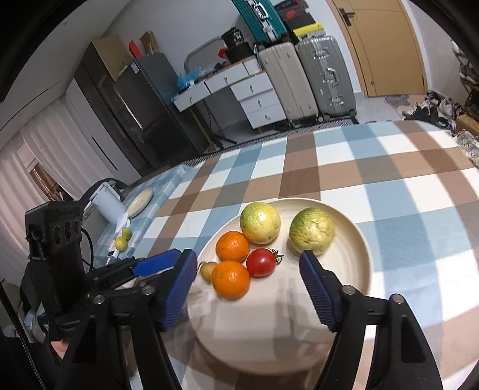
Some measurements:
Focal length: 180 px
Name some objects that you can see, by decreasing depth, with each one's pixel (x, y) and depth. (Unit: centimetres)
black refrigerator: [136, 110], 169.5 cm
white desk: [251, 86], 134.9 cm
silver suitcase: [281, 63], 112.5 cm
silver suitcase: [321, 58], 98.8 cm
white plastic pitcher: [107, 201], 83.9 cm
beige round plate: [142, 200], 81.4 cm
small brown fruit: [206, 269], 20.5 cm
yellow-green passion fruit: [260, 222], 19.9 cm
red cherry tomato: [261, 262], 18.0 cm
yellow-green passion fruit: [312, 229], 16.0 cm
beige round plate: [276, 328], 14.7 cm

